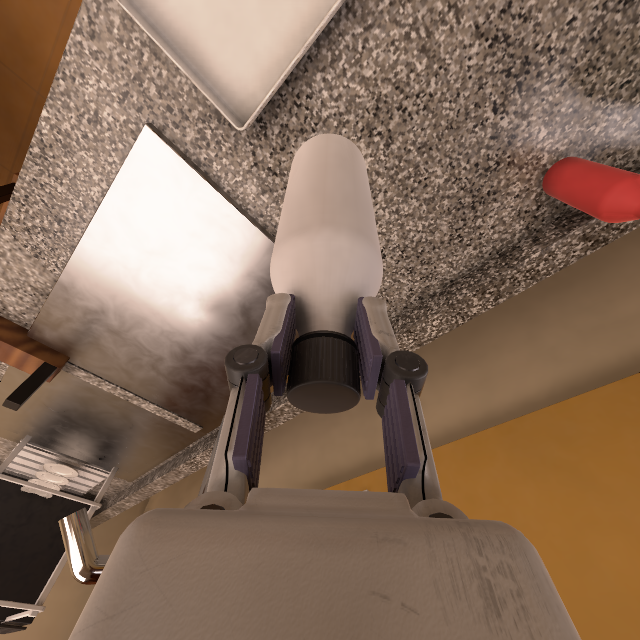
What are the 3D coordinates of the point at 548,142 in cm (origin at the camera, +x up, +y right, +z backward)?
(25.0, 32.2, -41.0)

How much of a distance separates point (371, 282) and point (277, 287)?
5.2cm

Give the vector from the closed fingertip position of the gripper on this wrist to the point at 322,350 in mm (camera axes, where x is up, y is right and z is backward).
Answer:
(-7, -1, 15)

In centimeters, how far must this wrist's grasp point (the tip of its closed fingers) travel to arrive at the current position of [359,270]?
3.8

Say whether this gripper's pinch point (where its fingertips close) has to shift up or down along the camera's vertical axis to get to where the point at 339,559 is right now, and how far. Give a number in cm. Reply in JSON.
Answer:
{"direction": "down", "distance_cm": 3.1}

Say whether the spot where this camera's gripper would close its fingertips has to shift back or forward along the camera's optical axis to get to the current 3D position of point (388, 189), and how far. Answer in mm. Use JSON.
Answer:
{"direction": "forward", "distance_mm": 318}

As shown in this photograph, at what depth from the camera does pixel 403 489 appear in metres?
0.075

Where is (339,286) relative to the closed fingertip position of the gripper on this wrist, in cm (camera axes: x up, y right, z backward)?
(2.2, 0.7, -0.6)

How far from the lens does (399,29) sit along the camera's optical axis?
344mm

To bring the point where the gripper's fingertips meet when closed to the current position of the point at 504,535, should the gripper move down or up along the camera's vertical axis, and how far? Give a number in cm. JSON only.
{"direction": "down", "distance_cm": 3.0}

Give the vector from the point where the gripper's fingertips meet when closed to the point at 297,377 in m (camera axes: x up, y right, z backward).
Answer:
(-0.017, -0.012, 0.018)

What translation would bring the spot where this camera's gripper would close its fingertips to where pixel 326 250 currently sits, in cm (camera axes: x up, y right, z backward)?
(4.1, 0.1, -0.9)

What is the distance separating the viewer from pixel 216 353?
26.29 inches

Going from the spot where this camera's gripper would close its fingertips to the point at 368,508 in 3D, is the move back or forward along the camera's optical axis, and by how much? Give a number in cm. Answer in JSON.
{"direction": "back", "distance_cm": 8.1}

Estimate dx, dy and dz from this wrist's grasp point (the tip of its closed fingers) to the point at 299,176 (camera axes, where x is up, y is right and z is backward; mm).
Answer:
(105, -17, -65)

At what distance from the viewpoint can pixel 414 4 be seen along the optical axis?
13.04 inches

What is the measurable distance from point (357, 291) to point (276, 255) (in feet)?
0.162

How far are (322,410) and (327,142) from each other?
0.201m

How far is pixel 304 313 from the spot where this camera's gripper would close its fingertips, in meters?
0.015

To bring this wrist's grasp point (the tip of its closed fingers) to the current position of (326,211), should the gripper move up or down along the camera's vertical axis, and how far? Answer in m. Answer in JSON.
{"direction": "up", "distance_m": 0.065}
